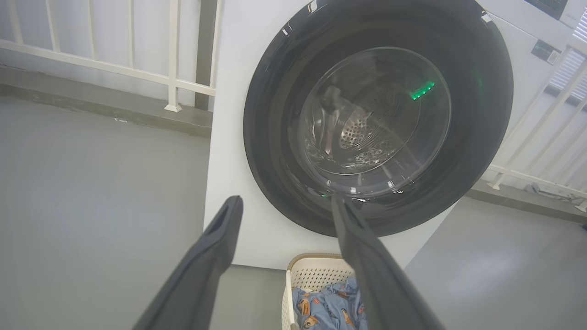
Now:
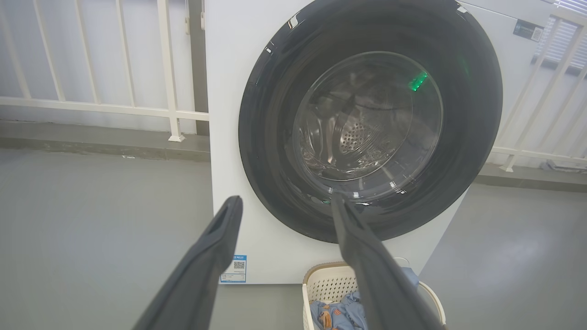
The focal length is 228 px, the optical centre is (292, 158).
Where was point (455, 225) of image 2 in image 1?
[436, 232]
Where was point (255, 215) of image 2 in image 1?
[250, 199]
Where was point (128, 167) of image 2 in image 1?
[119, 130]
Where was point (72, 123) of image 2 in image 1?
[65, 77]
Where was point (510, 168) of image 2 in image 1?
[497, 186]
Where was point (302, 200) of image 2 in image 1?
[299, 188]
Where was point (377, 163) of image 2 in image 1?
[377, 161]
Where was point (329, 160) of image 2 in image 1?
[327, 151]
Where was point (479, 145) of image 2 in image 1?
[479, 158]
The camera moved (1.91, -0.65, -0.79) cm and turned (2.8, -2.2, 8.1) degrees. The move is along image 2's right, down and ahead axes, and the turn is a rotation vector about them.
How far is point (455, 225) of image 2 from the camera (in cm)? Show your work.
Match in image 1: (436, 232)
Lens distortion: small
With the camera's turn undone = (436, 232) rotated by (-2.8, 2.2, -8.1) degrees = (461, 224)
Shift in x = 461 − 455 = 6 px, too small to triangulate
Depth ≈ 94.0 cm
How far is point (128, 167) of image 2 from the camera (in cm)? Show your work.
Match in image 1: (119, 130)
Lens distortion: small
With the camera's turn undone = (119, 130) rotated by (-2.8, 2.2, -8.1) degrees = (131, 165)
Shift in x = 131 − 128 = 3 px, too small to triangulate
Depth ≈ 102.7 cm
